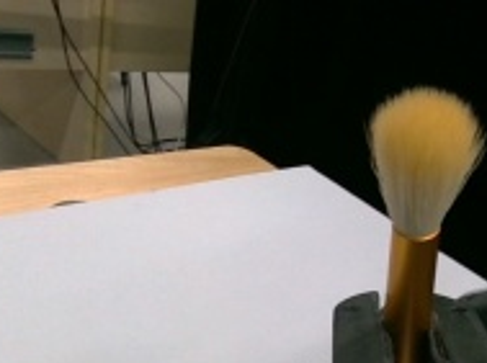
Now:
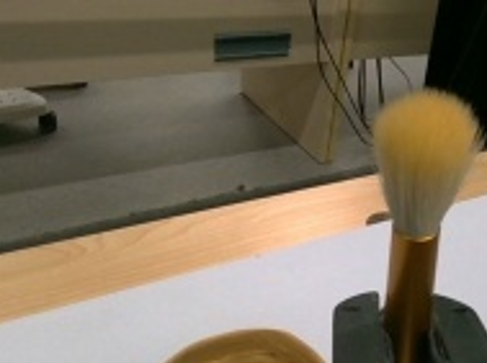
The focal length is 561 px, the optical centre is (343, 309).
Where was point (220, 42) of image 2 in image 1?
out of view
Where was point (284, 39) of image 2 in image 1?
[24, 40]
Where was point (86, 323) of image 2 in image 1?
out of view
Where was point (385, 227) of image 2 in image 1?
[63, 212]
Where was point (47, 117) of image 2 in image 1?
out of view
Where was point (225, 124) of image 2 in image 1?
out of view
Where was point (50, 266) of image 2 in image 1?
out of view
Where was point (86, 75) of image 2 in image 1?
out of view
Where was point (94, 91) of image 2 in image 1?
out of view
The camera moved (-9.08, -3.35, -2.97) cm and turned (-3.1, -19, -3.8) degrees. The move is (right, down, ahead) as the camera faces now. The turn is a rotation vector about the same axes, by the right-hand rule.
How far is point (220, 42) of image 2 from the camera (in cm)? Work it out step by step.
Match in image 1: out of view, so can't triangulate
Estimated depth ≈ 139.1 cm
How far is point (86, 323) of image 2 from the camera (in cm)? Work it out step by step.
Match in image 1: out of view, so can't triangulate
Estimated depth ≈ 34.5 cm
